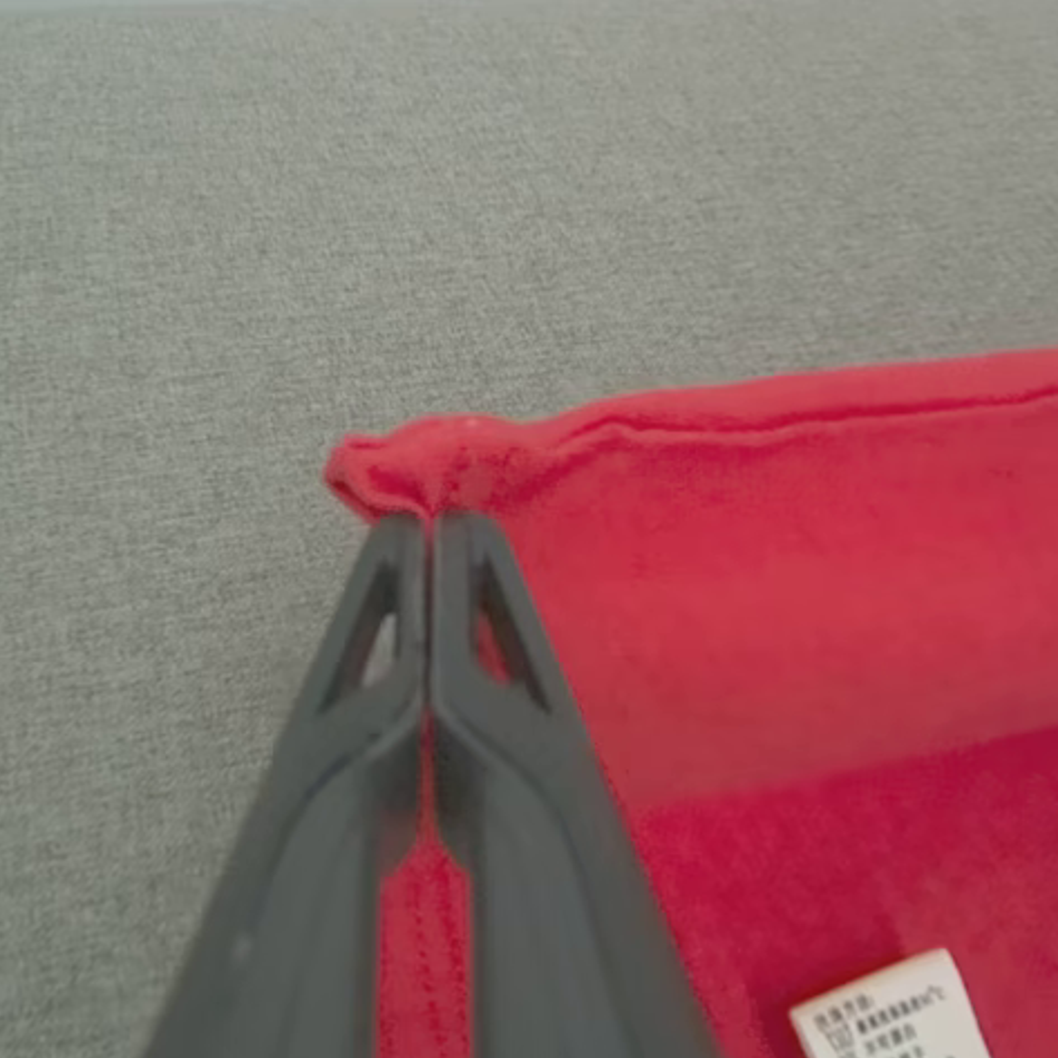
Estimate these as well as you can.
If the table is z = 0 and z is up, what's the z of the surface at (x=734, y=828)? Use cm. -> Its height is 0.0 centimetres.
